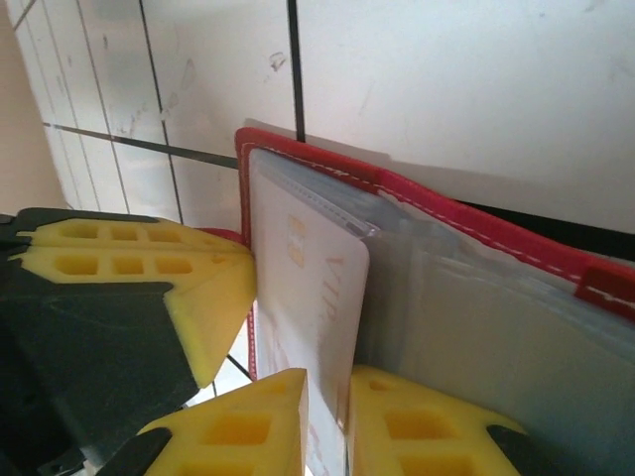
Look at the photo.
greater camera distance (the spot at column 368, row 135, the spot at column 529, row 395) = The spot at column 368, row 135.
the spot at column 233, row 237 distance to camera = 5.9 in.
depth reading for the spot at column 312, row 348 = 3.8 in.
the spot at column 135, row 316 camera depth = 3.7 in.
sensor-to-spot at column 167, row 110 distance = 6.6 in.
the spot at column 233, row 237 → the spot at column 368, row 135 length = 3.1 in.
